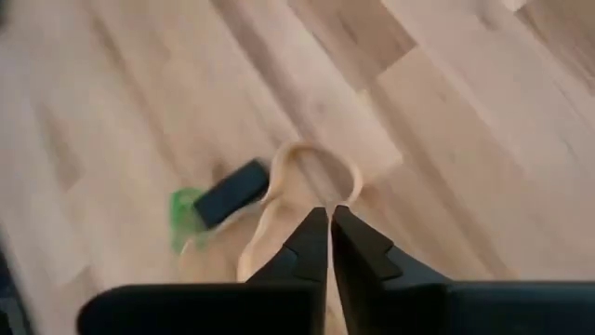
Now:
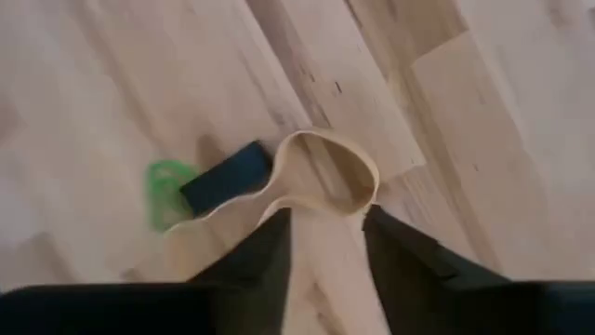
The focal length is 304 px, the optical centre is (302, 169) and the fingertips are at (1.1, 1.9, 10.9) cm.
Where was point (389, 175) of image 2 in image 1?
[372, 175]
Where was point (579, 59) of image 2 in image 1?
[517, 52]
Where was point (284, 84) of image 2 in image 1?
[276, 110]
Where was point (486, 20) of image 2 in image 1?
[431, 34]
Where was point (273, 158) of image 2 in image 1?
[269, 171]
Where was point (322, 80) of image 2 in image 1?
[306, 102]
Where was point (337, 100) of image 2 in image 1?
[320, 116]
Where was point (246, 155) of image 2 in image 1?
[248, 171]
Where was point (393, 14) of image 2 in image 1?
[354, 39]
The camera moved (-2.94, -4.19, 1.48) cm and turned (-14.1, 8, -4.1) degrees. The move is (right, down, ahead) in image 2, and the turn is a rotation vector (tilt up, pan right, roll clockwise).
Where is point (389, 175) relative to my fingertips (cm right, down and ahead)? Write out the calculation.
Match in image 1: (372, 175)
Lens distortion: small
With the camera's turn undone = (372, 175) rotated by (14.1, -8, 4.1) degrees = (331, 103)
Shift in y = 103 - 175 = -72 px
Pixels from centre = 103 - 169 = -66 px
Depth = (focal length * move down - pixels from centre * move ahead) / shift = (304 * (-4.19) - (-66) * 1.48) / (-72) = (-1273.76 - (-97.68)) / (-72) = -1176.08 / (-72) = 16.3 cm
Right of the camera = (x - centre x) * depth / focal length = (389 - 302) * 16.3 / 304 = 4.7 cm
Down from the camera = (y - centre y) * depth / focal length = (175 - 169) * 16.3 / 304 = 0.3 cm
Offset = (right, down, depth) - fingertips = (4.7, 0.3, 16.3) - (1.1, 1.9, 10.9) = (3.6, -1.6, 5.4) cm
Is that point where the fingertips would close? no
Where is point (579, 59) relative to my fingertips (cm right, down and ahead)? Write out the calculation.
Match in image 1: (517, 52)
Lens distortion: small
With the camera's turn undone = (517, 52) rotated by (14.1, -8, 4.1) degrees = (491, -13)
Shift in x = 491 - 579 = -88 px
Pixels from centre = 491 - 302 = 189 px
Depth = (focal length * move right - pixels from centre * move ahead) / shift = (304 * (-2.94) - 189 * 1.48) / (-88) = (-893.76 - 279.72) / (-88) = -1173.48 / (-88) = 13.3 cm
Right of the camera = (x - centre x) * depth / focal length = (579 - 302) * 13.3 / 304 = 12.1 cm
Down from the camera = (y - centre y) * depth / focal length = (59 - 169) * 13.3 / 304 = -4.8 cm
Offset = (right, down, depth) - fingertips = (12.1, -4.8, 13.3) - (1.1, 1.9, 10.9) = (11.0, -6.7, 2.4) cm
Is that point where the fingertips would close? no
